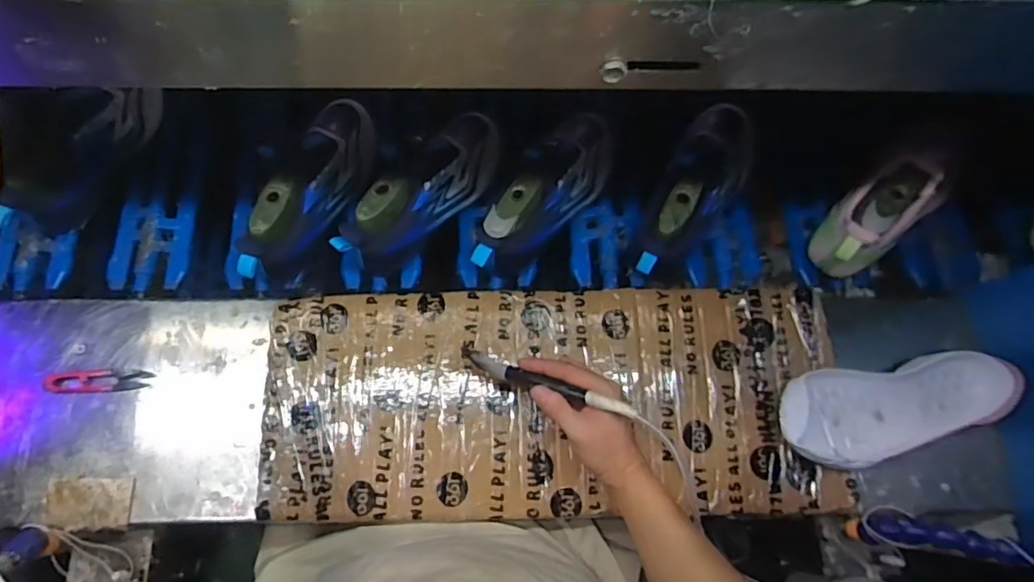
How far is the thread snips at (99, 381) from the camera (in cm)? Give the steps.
Endpoints: (43, 384), (153, 378)
Physical size ≈ 11.8 cm
Apparent size = √((153 - 43)² + (384 - 378)²) = 110 px
Focal length ≈ 570 px
Depth = focal length × physical size / apparent size = 570 × 11.8 / 110 = 61.1 cm
